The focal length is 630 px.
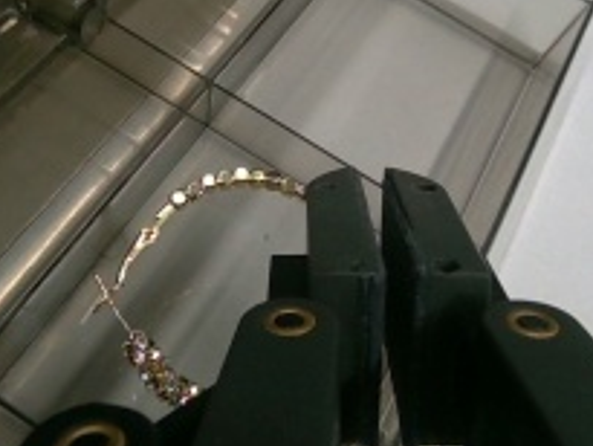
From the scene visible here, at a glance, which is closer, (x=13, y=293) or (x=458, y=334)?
(x=458, y=334)

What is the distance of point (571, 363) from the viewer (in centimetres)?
6.4

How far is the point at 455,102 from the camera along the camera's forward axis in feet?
0.560

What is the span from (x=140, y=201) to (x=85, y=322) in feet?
0.096

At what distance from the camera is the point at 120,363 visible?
0.429 ft

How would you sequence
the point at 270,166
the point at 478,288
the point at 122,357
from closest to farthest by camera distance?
the point at 478,288, the point at 122,357, the point at 270,166

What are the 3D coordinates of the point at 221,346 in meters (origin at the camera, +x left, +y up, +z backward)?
(0.016, -0.026, -0.135)

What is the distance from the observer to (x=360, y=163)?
0.158 m

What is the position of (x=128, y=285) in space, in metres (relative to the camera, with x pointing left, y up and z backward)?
(0.036, -0.013, -0.137)

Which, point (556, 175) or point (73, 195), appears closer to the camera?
point (73, 195)

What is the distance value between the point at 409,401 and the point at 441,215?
1.01 inches

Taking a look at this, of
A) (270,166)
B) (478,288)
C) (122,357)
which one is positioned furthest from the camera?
(270,166)

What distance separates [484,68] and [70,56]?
0.113 meters

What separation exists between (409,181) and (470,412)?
36 mm

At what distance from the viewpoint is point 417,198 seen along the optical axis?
3.65 inches

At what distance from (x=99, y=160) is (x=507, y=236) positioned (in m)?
0.101

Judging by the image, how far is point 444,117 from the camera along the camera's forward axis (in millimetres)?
168

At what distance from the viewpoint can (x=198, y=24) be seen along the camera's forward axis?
0.545 ft

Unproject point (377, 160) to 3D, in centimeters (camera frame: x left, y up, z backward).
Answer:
(-2.1, 1.6, -15.9)

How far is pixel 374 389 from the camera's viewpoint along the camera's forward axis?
79 mm

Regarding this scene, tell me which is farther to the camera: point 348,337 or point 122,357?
point 122,357

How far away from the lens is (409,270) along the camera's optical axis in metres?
0.080

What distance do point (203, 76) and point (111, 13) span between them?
1.21 inches
